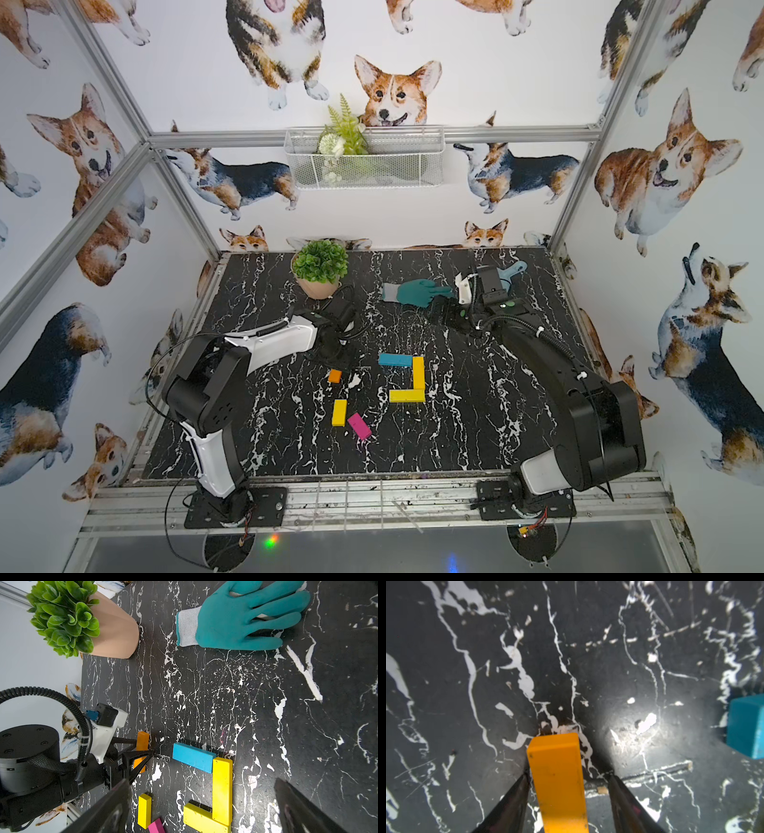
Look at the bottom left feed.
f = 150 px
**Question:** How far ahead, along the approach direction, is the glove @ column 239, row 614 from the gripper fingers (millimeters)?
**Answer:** 196

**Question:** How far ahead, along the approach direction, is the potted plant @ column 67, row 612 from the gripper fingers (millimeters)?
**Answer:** 233

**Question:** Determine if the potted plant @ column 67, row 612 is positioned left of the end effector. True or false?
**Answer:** true

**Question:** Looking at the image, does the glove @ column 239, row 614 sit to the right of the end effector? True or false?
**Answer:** true

